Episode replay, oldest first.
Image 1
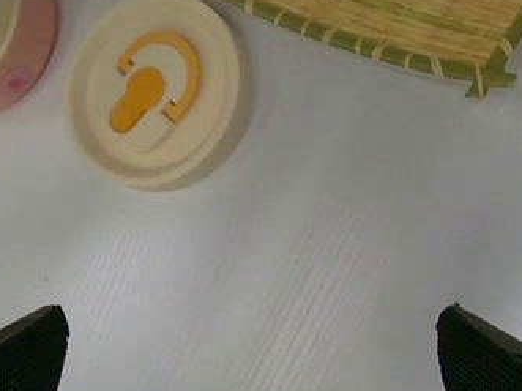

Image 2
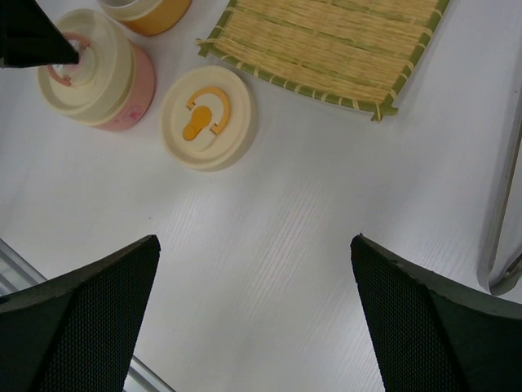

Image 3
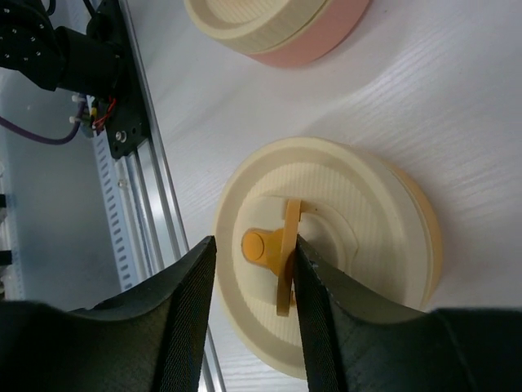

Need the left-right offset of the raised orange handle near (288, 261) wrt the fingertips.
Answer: right: 1.6 centimeters
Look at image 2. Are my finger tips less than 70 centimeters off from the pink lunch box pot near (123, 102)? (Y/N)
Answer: Y
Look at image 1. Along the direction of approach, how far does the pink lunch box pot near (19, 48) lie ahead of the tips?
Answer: 24.2 centimeters
